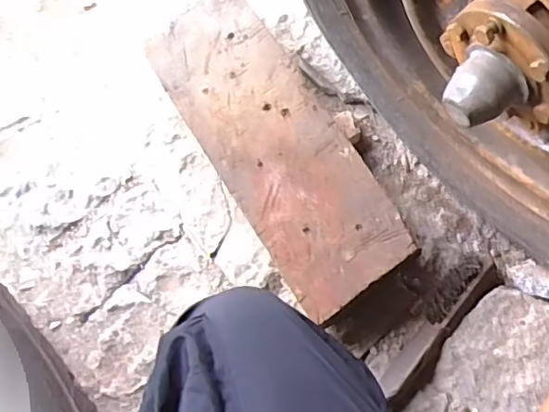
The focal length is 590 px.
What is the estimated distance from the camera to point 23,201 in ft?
2.78

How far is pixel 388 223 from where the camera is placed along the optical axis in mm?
671

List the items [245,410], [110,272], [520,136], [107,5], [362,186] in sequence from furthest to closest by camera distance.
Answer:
1. [107,5]
2. [110,272]
3. [362,186]
4. [520,136]
5. [245,410]

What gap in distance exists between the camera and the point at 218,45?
0.80 meters

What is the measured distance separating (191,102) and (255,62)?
0.10 m

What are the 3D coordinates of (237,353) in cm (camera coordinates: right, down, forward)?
(-2.7, 11.1, 45.6)

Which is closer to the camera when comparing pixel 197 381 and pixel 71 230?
pixel 197 381

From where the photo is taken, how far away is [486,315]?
710 millimetres

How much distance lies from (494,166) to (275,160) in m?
0.26

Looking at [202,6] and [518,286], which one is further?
[202,6]

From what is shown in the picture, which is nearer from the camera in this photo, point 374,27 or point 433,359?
point 374,27

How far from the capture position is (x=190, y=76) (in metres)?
0.80

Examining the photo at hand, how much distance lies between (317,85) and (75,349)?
477 mm

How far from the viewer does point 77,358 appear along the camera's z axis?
0.78 meters

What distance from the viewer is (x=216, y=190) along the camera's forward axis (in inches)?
32.41

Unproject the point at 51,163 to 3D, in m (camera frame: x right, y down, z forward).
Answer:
(-0.306, -0.059, 0.854)

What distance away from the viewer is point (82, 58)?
93.2 centimetres

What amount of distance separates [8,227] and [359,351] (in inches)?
19.62

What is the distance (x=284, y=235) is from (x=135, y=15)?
18.68 inches

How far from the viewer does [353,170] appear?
2.279 ft

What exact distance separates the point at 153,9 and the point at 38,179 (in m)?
0.32

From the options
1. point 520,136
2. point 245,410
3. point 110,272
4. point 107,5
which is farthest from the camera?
point 107,5

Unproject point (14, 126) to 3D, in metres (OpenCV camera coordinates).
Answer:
(-0.371, -0.115, 0.892)
